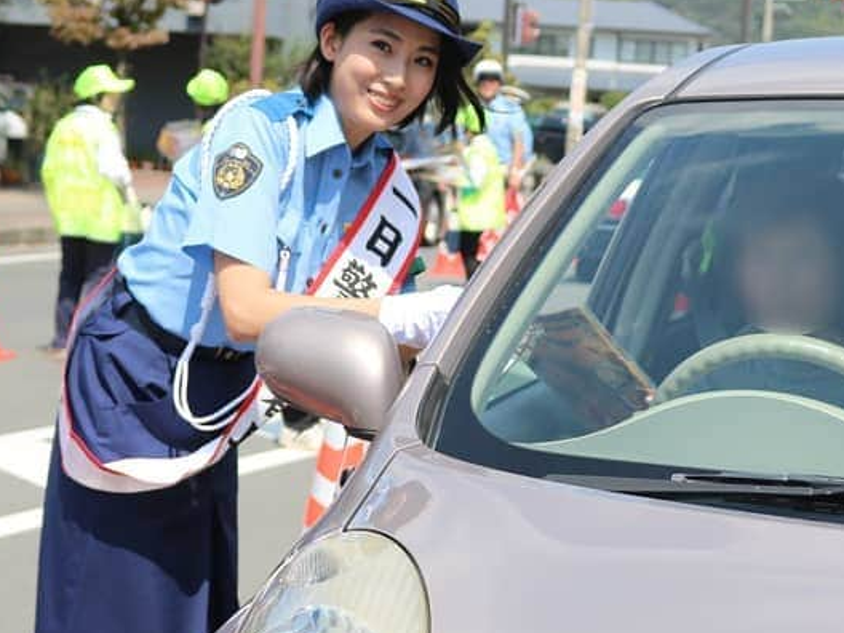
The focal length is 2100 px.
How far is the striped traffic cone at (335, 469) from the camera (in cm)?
698.8
